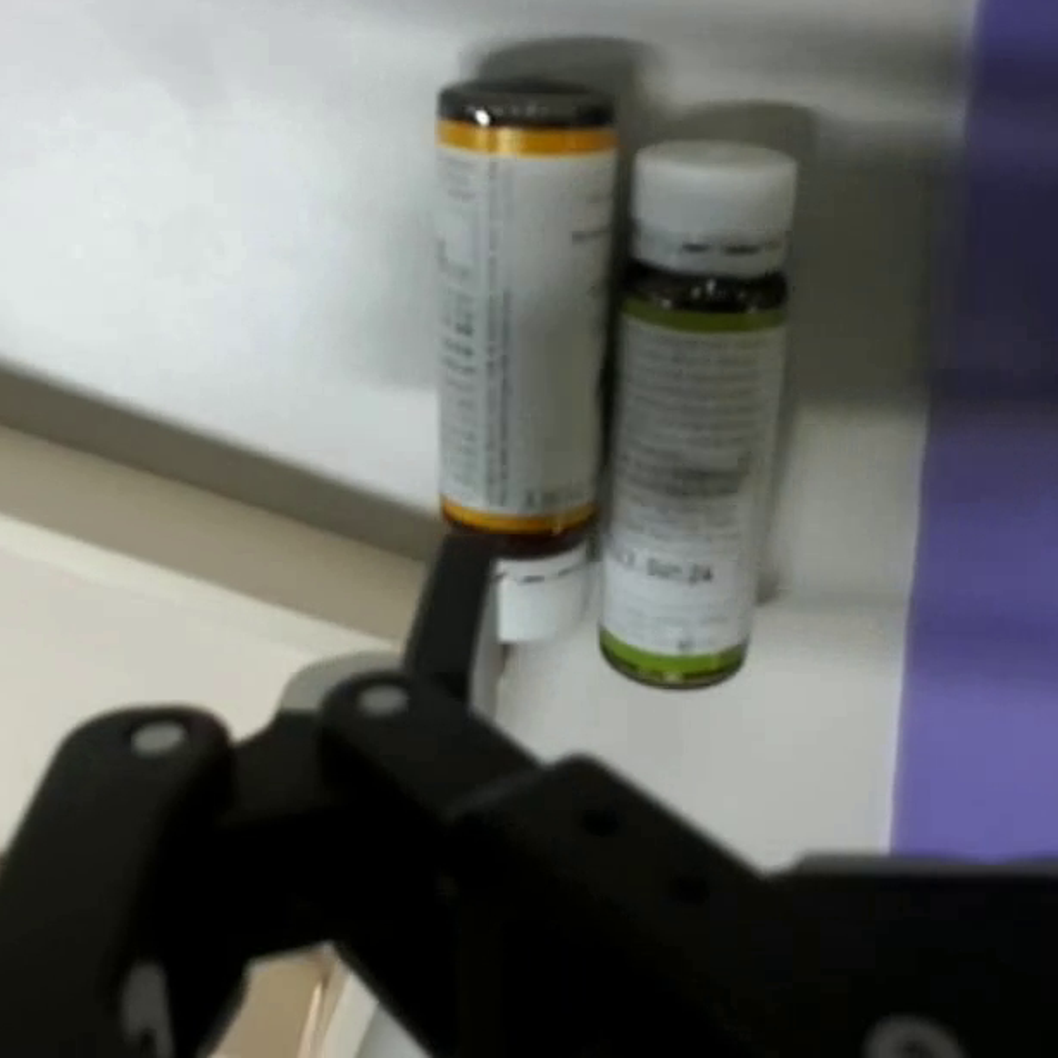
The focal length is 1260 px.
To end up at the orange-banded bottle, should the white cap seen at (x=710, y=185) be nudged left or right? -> left
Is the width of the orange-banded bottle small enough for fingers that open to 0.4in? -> no
